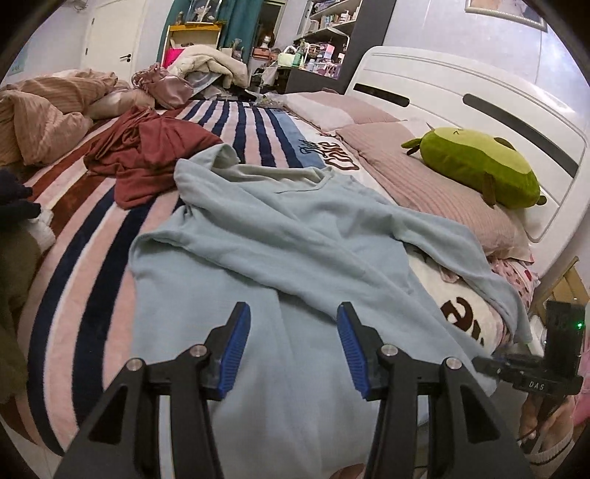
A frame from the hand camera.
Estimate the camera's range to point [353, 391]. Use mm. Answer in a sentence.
Point [353, 391] sits about 157 mm away.
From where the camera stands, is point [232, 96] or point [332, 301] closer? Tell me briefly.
Point [332, 301].
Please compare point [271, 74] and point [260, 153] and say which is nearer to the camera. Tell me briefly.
Point [260, 153].
